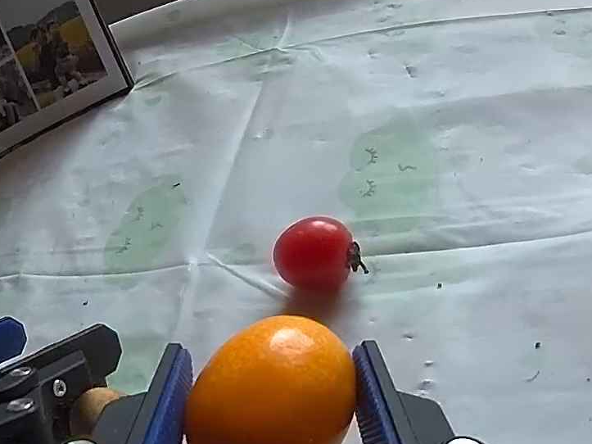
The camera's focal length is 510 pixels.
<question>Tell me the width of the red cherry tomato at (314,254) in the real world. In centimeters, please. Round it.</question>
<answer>3 centimeters.</answer>
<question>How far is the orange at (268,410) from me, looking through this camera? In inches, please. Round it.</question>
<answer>4 inches.</answer>
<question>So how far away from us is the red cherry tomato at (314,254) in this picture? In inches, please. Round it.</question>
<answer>7 inches.</answer>
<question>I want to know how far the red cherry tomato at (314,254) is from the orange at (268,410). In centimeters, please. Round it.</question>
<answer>8 centimeters.</answer>
